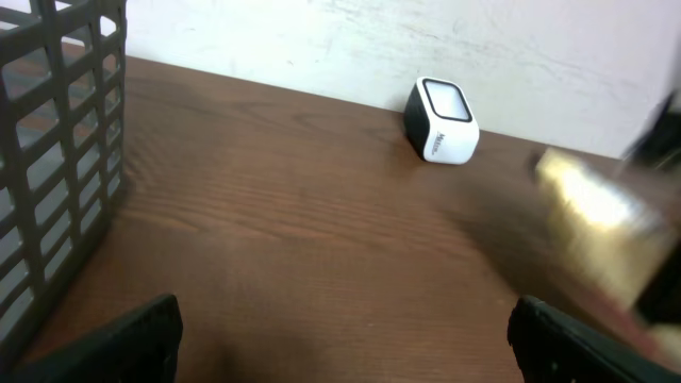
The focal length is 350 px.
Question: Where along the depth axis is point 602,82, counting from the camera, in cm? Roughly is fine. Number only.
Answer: 64

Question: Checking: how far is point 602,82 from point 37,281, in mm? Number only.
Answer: 830

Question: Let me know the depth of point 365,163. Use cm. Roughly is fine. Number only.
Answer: 46

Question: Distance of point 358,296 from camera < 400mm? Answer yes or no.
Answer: Yes

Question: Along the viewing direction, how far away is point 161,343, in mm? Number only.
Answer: 86

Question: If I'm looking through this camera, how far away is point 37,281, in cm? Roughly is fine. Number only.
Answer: 19

